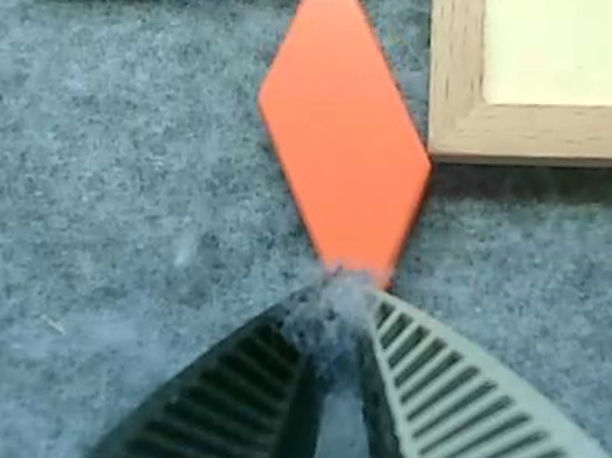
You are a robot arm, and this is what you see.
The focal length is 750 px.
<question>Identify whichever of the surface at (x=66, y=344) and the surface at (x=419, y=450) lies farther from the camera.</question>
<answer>The surface at (x=66, y=344).</answer>
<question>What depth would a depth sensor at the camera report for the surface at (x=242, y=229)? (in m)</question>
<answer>About 0.143 m.</answer>
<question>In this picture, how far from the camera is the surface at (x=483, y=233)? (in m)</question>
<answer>About 0.135 m.</answer>
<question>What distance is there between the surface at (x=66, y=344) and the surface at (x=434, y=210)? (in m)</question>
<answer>About 0.072 m.</answer>
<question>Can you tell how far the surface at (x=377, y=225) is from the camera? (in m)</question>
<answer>About 0.129 m.</answer>
